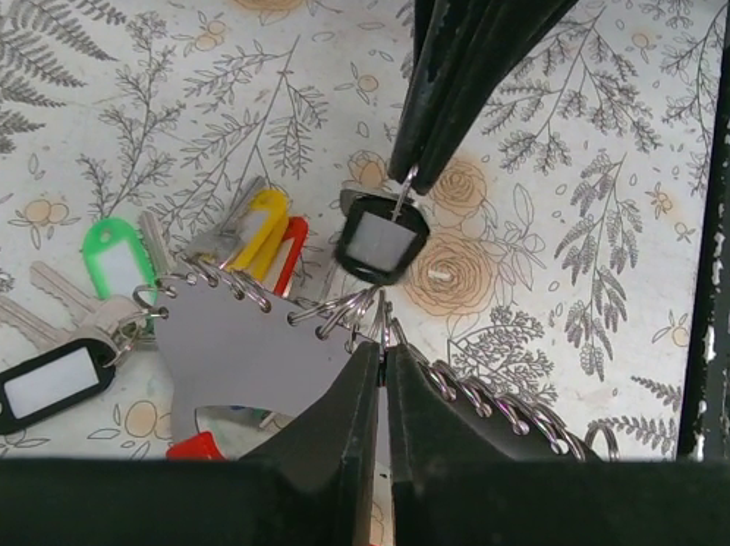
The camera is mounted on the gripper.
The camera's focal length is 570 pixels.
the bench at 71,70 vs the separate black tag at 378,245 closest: separate black tag
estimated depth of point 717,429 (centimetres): 22
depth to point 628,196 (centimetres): 25
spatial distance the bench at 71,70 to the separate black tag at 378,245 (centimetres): 19
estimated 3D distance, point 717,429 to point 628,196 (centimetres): 11
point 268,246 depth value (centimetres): 22
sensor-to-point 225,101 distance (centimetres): 25
